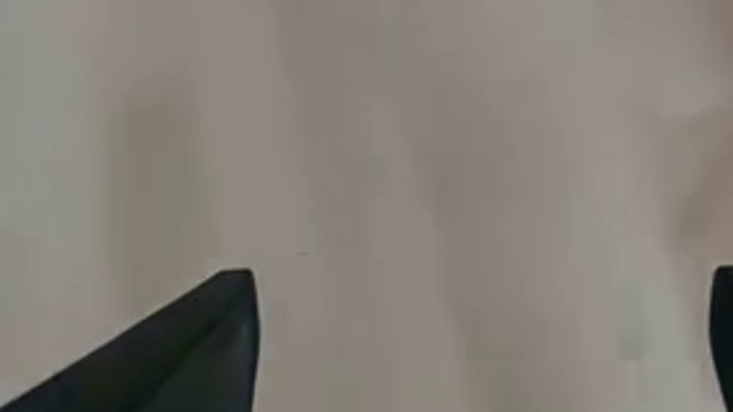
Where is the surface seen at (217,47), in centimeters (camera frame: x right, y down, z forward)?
(-7.2, -7.7, 40.6)

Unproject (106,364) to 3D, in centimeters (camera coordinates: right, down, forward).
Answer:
(-2.4, 1.4, 7.9)

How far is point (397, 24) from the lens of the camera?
0.393 meters

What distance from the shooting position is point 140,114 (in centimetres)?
40.2

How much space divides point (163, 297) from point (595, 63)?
0.716 feet

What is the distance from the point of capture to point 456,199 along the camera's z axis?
1.185 ft

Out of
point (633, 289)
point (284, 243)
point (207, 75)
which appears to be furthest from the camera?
point (207, 75)

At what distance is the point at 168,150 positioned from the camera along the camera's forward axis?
394 millimetres

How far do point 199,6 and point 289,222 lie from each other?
4.92 inches

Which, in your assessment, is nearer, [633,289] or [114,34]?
[633,289]

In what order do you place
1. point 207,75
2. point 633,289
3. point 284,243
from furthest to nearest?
1. point 207,75
2. point 284,243
3. point 633,289

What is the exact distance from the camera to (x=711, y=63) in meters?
0.359

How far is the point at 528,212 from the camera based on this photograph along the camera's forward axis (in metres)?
0.354

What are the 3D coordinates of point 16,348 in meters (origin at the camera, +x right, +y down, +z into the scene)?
(-0.153, 0.062, 0.377)

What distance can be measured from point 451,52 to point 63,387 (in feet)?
1.075

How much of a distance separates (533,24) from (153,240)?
7.85 inches

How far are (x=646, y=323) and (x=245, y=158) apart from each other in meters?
0.189

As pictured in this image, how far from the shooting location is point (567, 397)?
0.329 m

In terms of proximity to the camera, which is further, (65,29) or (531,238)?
(65,29)

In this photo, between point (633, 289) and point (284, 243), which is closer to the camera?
point (633, 289)

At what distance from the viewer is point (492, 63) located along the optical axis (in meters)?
0.378

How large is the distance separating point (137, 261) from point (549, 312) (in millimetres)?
182

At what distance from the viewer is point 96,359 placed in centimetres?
8.0
